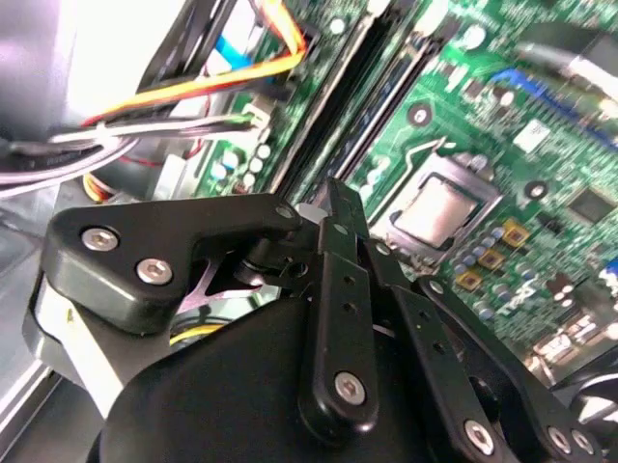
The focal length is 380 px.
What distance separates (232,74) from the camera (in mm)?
136

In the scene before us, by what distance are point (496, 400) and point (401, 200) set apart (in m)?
0.121

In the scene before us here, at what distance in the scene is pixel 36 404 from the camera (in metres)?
0.190

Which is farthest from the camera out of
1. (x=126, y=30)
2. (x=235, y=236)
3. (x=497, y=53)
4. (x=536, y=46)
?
(x=126, y=30)

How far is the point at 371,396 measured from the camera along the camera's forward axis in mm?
66

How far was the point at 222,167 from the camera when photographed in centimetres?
19.8

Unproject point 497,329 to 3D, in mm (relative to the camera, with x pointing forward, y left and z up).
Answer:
(249, -124, -66)

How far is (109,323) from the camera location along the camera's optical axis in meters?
0.073

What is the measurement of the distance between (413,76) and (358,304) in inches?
4.93

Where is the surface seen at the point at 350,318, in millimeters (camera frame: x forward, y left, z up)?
(82, -9, -19)

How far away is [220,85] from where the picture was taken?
137 millimetres

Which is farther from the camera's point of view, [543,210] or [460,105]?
[543,210]

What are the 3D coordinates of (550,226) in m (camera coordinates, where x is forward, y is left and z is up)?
(0.204, -0.131, 0.001)

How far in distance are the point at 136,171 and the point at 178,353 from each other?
18.4 centimetres

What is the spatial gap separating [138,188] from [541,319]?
265mm

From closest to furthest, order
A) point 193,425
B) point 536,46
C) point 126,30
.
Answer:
point 193,425 → point 536,46 → point 126,30

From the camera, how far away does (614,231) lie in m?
0.205

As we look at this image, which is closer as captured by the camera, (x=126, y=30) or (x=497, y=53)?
(x=497, y=53)

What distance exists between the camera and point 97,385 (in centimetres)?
6.9

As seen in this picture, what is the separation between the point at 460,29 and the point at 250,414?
0.170 m

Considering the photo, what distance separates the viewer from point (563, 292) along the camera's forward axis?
0.716ft

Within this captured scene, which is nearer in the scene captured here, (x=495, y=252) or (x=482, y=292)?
(x=495, y=252)

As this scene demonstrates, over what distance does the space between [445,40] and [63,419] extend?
0.272 m
